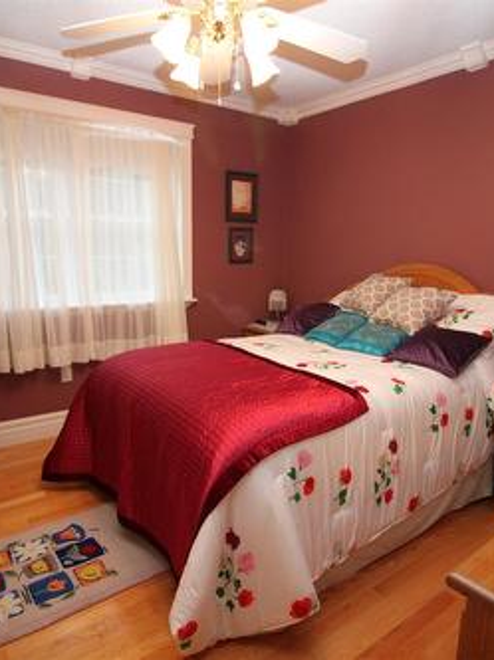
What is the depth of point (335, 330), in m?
2.873
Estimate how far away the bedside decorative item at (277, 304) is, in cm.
403.5
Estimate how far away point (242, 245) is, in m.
3.930
